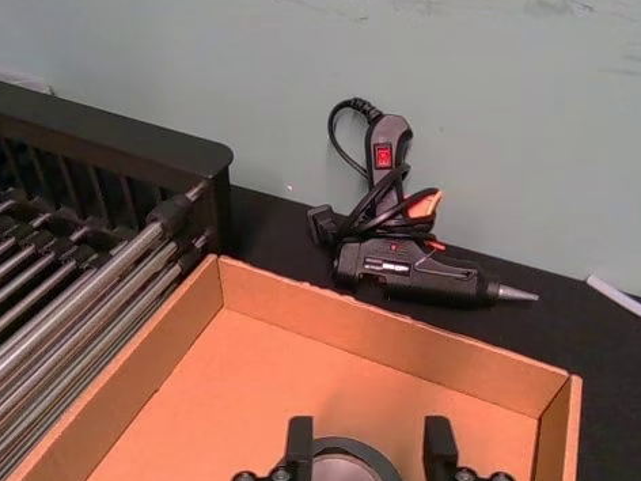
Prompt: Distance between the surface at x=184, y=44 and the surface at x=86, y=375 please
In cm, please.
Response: 23.2

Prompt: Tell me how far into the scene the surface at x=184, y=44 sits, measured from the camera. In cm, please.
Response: 37.0

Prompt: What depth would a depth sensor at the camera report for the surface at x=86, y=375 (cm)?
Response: 23.6

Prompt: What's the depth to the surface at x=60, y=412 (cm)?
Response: 22.5

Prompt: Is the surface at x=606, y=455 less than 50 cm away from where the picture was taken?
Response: Yes

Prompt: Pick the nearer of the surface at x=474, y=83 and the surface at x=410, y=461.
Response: surface at x=410, y=461

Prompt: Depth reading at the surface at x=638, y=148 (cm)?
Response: 28.3

